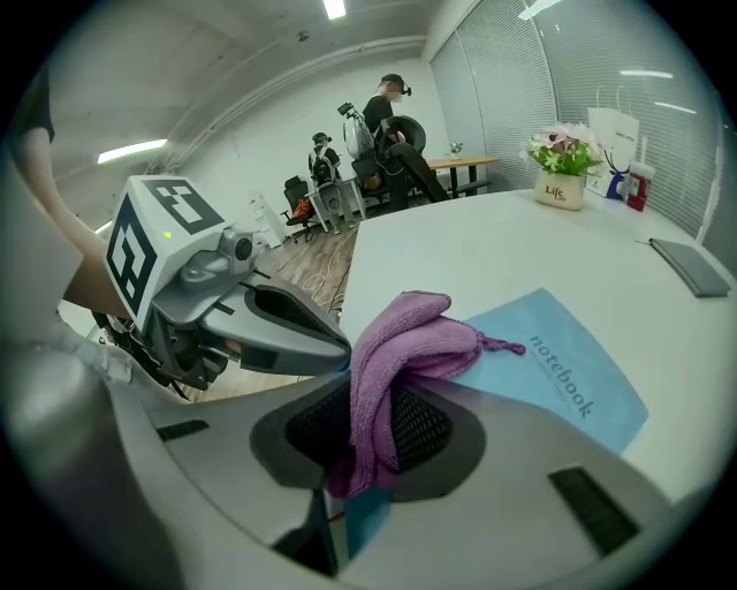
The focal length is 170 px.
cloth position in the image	[392, 346]
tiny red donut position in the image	not in this picture
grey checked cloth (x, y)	not in this picture
